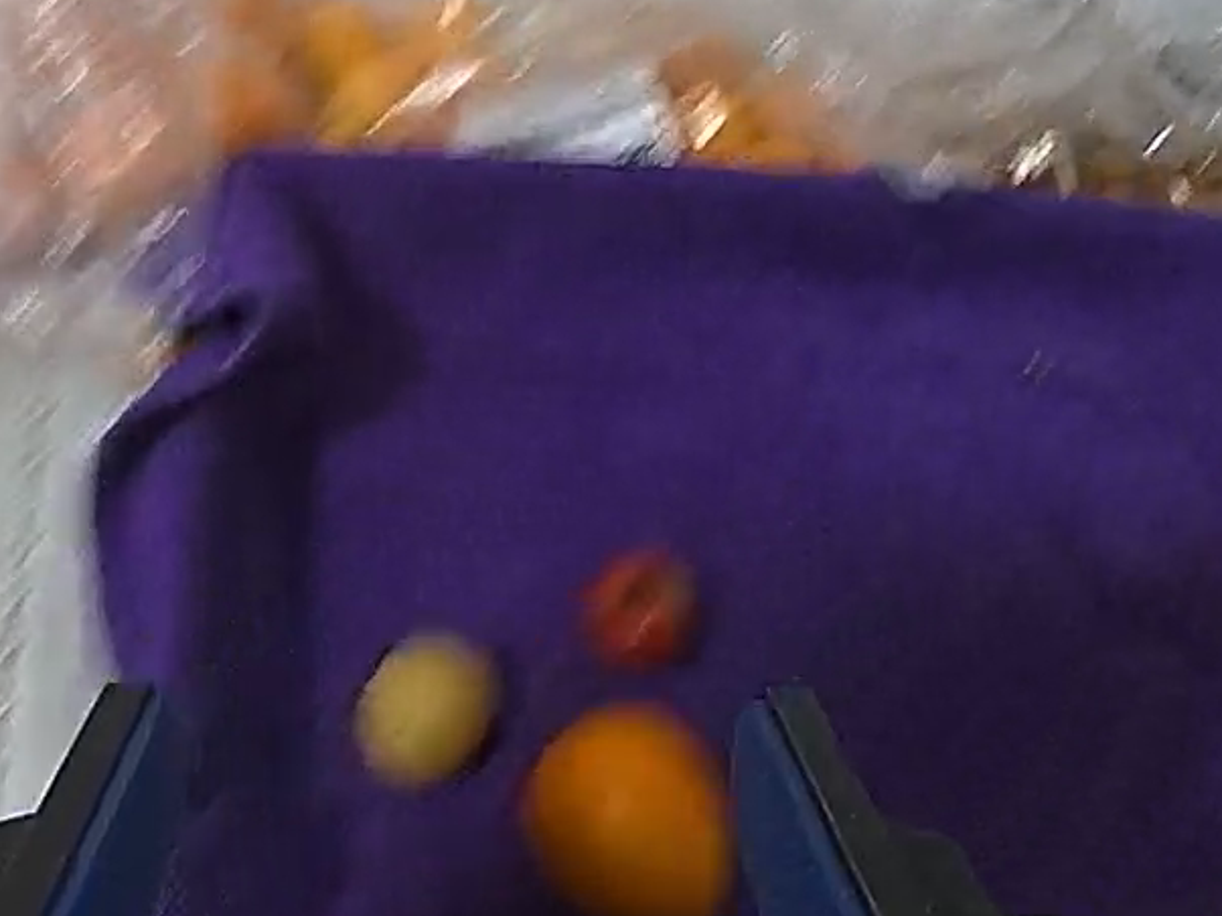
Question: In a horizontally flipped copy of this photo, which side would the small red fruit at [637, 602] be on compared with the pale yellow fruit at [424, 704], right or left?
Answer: left

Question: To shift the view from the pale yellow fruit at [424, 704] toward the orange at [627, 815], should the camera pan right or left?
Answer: right

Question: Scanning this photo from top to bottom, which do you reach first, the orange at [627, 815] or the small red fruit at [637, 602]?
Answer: the small red fruit

